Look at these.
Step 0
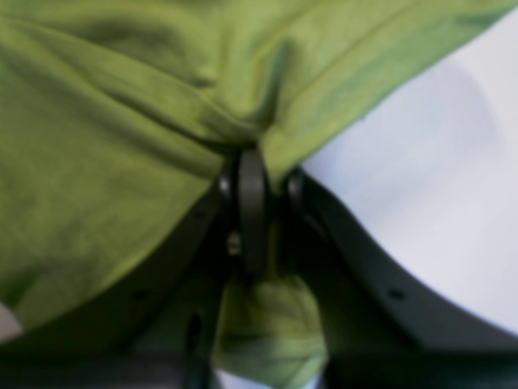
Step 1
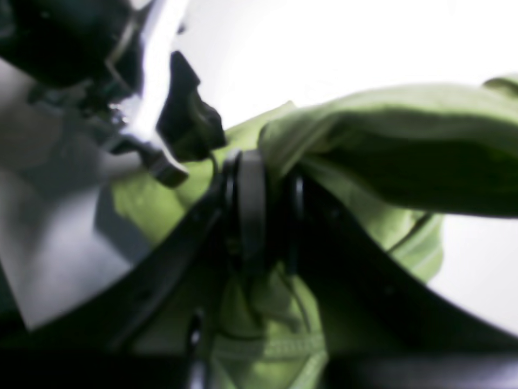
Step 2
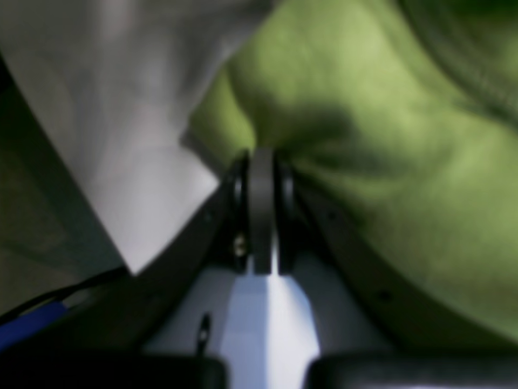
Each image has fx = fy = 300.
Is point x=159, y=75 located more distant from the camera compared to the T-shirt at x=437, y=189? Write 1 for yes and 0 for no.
1

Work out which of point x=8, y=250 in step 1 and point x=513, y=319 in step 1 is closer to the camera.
Measured from the camera, the closer of point x=8, y=250 in step 1 and point x=513, y=319 in step 1 is point x=8, y=250 in step 1.

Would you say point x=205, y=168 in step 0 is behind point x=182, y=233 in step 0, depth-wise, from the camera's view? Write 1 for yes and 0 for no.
1

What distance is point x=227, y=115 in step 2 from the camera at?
Point x=227, y=115 in step 2 has a depth from the camera of 12.9 cm.

